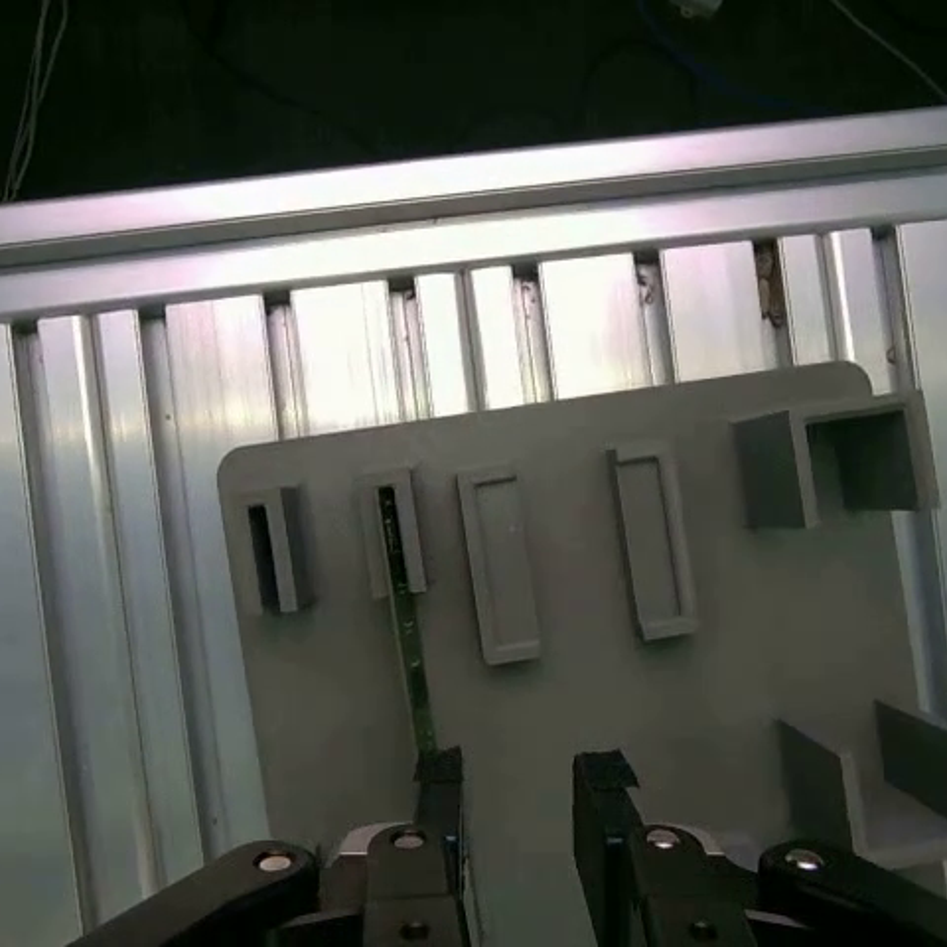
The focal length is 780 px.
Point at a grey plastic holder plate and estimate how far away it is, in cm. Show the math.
Position in the image: (602, 606)
Edge pixels: (255, 718), (905, 624)
Span in pixels = sqrt((905 - 255)^2 + (718 - 624)^2) = 657 px
Physical span: about 20.6 cm
Depth = focal length * physical span / span in pixels = 780 * 20.6 / 657 = 24.5 cm
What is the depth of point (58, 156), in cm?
106.6
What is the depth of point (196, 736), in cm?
24.6
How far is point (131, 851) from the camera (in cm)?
24.4
